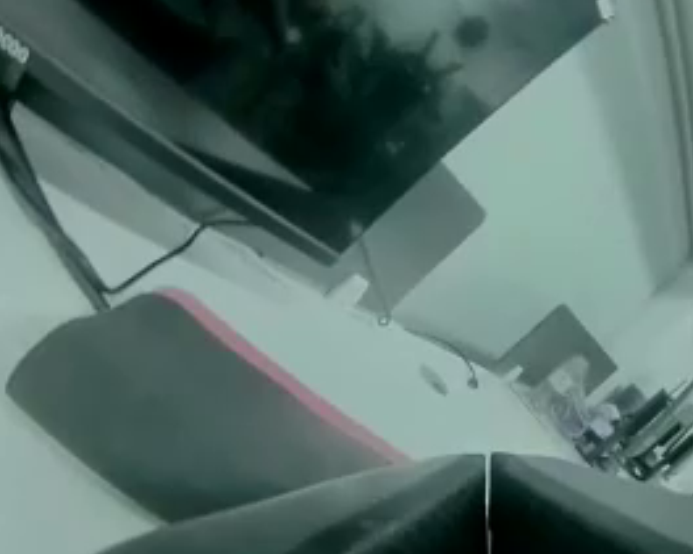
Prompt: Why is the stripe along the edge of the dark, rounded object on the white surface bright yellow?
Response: The stripe along that edge is actually pinkish red, not yellow.

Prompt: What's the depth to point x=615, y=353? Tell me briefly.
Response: Roughly 74.7 in from the viewpoint.

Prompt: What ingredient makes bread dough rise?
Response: Yeast

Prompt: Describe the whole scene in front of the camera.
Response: The camera looks at a tilted view of a white surface with a large dark screen-like panel above it and a dark, rounded object with a colored edge below. Thin cables run across the surface, and a cluster of jumbled items sits at the far right. Two dark gripper fingers show along the bottom, and the whole picture has a greenish tint.

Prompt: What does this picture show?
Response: It shows a slanted, slightly blurry view of a white work surface with a dark screen-like panel, cables and assorted items, seen from just behind a gripper.

